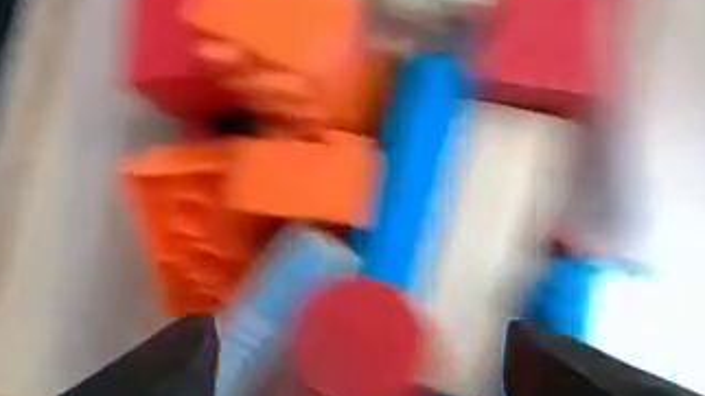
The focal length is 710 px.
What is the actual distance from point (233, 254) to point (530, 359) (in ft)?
0.336

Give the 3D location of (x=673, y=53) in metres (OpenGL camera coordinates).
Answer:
(0.099, 0.045, -0.231)

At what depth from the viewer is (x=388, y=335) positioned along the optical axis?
0.131 m

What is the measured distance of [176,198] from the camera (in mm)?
191

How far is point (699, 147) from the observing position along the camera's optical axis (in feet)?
0.732

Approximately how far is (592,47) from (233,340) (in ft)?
0.349

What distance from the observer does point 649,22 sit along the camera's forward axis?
23.4 centimetres

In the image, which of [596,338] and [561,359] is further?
[596,338]

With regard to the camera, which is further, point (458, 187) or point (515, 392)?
point (458, 187)

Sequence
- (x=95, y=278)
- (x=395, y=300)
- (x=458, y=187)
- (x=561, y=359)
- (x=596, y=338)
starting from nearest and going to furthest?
(x=561, y=359) → (x=395, y=300) → (x=596, y=338) → (x=458, y=187) → (x=95, y=278)

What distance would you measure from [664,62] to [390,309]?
14.7 cm

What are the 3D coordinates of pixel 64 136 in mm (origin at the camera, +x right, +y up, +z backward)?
(-108, 23, -260)

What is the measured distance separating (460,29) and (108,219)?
0.142 metres

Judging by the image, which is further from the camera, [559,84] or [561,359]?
[559,84]

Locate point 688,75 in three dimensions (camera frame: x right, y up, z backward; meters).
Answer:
(0.103, 0.038, -0.228)

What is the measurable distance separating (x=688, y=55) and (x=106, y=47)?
0.200 m

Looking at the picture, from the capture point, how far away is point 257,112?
0.572 ft

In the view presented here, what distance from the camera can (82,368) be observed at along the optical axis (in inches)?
9.40

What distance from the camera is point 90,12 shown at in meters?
0.270

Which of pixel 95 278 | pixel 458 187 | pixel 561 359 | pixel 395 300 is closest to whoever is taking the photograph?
pixel 561 359

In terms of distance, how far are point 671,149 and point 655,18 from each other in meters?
0.043

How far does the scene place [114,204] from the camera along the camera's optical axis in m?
0.250

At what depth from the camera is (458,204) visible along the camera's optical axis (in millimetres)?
175
